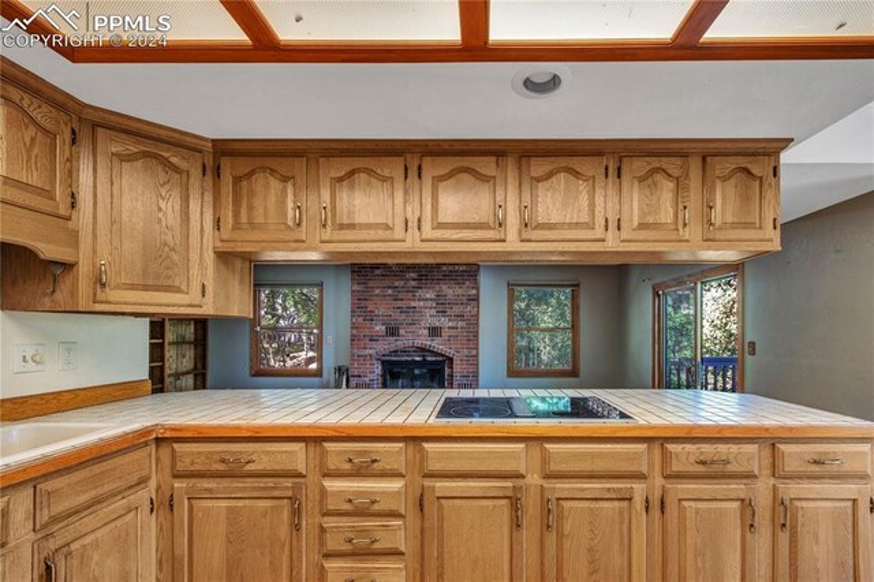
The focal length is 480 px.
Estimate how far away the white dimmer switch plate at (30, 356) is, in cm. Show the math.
Opposite edges: (13, 359), (45, 359)
True size ≈ 12.2 cm
Size in pixels = 45 - 13 = 32 px
Depth = focal length * true size / size in pixels = 480 * 12.2 / 32 = 183.0 cm
